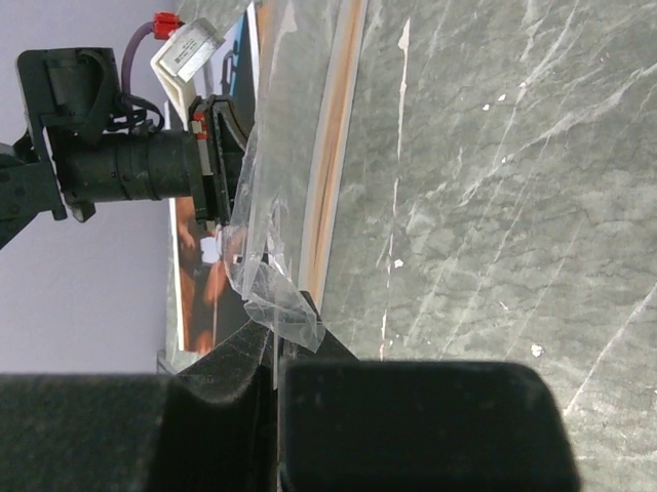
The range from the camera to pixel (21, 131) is 600 mm.
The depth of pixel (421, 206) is 315 mm.
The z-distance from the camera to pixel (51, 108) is 310 mm.
